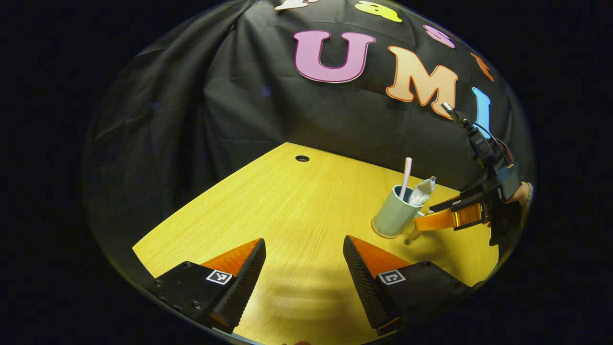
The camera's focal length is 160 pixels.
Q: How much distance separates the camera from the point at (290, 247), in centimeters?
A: Looks like 23.4 cm.
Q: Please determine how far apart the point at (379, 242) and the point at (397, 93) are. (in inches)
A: ~21.6 in
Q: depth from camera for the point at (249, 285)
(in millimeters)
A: About 75 mm from the camera.
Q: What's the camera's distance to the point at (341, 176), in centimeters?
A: Its depth is about 46.7 cm.
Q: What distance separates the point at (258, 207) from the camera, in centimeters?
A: Its depth is about 31.0 cm.
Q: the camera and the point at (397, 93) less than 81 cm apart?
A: yes
